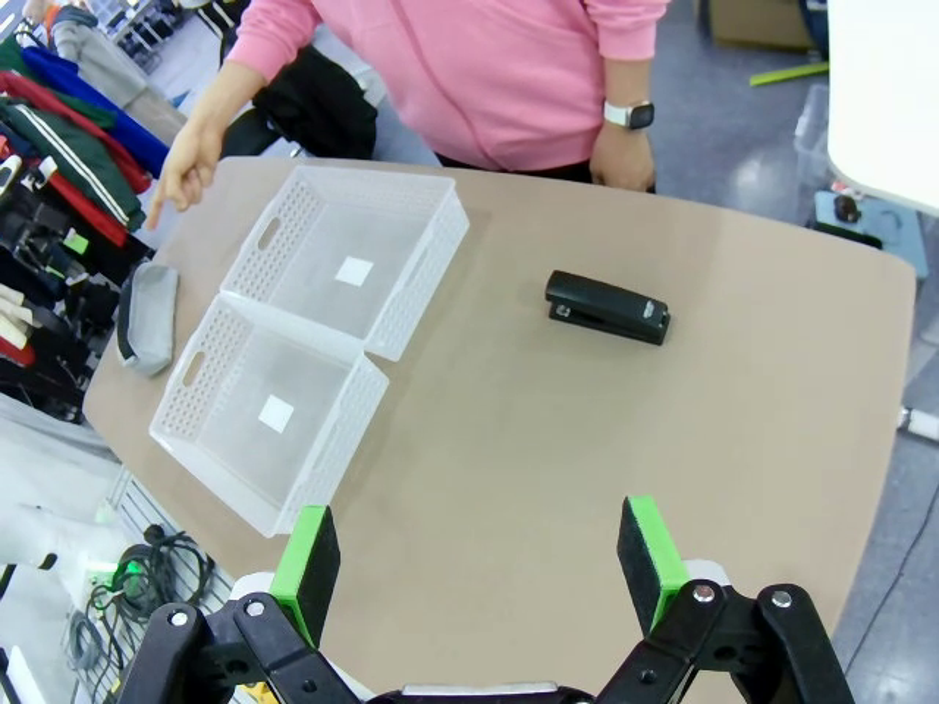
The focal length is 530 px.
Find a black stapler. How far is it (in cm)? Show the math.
Location: (608, 307)
Edge pixels: (544, 292), (668, 323)
Size in pixels = √((668 − 544)² + (323 − 292)²) = 128 px
Actual size ≈ 11.8 cm
Distance from the camera = focal length × actual size ÷ size in pixels = 530 × 11.8 ÷ 128 = 48.9 cm
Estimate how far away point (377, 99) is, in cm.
235.9
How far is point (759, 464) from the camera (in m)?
0.404
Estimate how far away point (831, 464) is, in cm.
37.6
